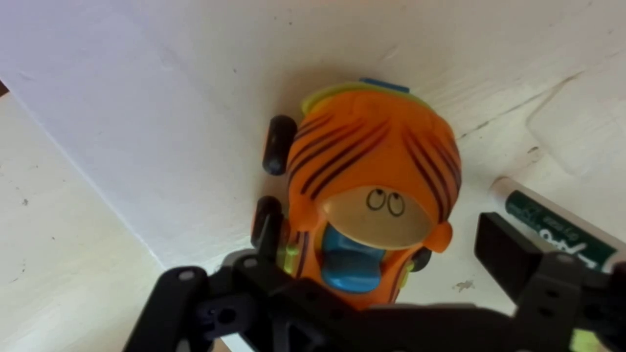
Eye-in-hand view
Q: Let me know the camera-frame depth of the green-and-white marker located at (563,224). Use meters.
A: Approximately 0.17 meters.
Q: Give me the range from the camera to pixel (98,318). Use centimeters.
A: Approximately 46 centimeters.
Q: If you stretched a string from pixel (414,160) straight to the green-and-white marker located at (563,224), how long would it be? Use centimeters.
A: Approximately 8 centimeters.
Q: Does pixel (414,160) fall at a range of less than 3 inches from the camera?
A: No.
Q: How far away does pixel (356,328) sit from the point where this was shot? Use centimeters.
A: Approximately 8 centimeters.
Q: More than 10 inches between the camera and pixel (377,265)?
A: No.
